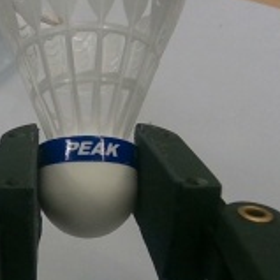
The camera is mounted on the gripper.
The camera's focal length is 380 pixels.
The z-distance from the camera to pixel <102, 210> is 9 centimeters.
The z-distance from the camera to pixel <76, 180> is 9 centimeters.
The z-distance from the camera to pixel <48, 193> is 9 centimeters.
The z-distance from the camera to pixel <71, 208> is 9 centimeters.
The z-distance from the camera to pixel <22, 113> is 27 centimeters.
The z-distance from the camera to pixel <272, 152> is 27 centimeters.
